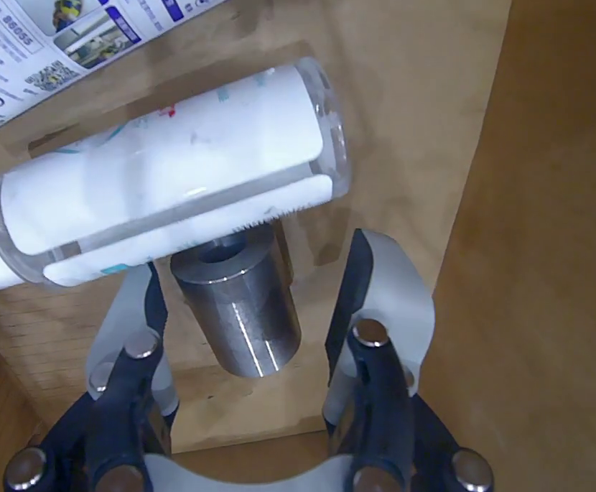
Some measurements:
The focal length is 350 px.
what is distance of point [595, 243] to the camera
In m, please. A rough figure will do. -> 0.10 m.
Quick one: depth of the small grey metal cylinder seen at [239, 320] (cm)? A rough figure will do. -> 11 cm.
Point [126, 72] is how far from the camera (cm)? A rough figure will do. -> 10 cm.
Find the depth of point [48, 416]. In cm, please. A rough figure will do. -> 18 cm.
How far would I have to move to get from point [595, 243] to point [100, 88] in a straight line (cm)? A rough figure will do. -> 16 cm.
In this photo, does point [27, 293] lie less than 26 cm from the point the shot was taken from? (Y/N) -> Y.
